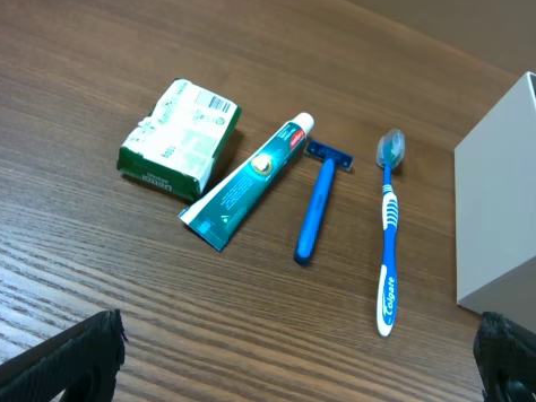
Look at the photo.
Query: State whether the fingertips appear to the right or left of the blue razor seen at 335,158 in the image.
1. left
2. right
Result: 1. left
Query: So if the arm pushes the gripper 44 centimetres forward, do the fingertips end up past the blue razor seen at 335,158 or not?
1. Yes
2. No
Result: 1. Yes
